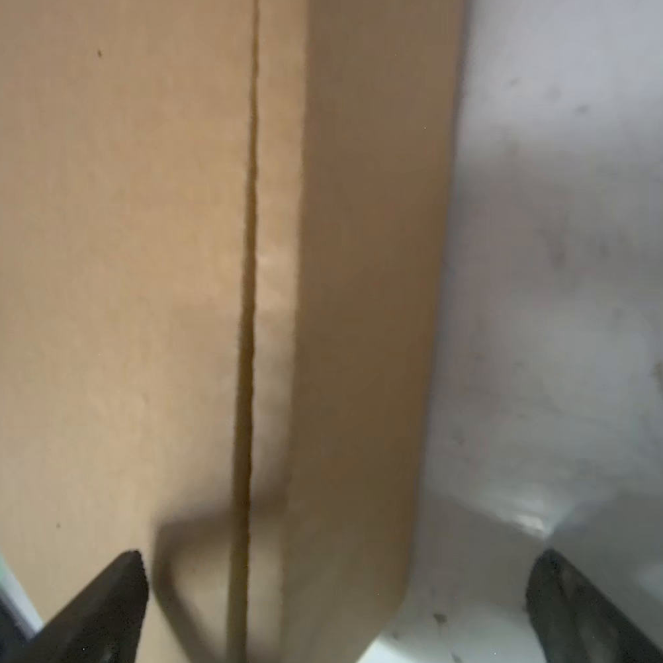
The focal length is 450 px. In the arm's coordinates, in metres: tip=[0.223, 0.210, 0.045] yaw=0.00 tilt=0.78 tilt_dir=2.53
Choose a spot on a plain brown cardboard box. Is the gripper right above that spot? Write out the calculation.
Plain brown cardboard box: at (185, 95)
Spot straight below the gripper: (335, 574)
Gap right in the image: about -0.017 m
Gap up in the image: about 0.090 m
Image right, in the arm's axes = (cos(yaw), sin(yaw)) = (cos(0.00), sin(0.00)) = (1.000, 0.000)
Image up, in the arm's axes = (-sin(yaw), cos(yaw)) = (0.000, 1.000)
Move = gap right * image right + gap up * image up = -0.017 * (1.000, 0.000) + 0.090 * (0.000, 1.000) = (-0.017, 0.090) m
Goal = tip + move = (0.223, 0.210) + (-0.017, 0.090) = (0.206, 0.300) m
Distance to move = sqrt((-0.017)^2 + 0.090^2) = 0.092 m
Lined up (within 0.02 m)? 0.092 >= 0.02, so no
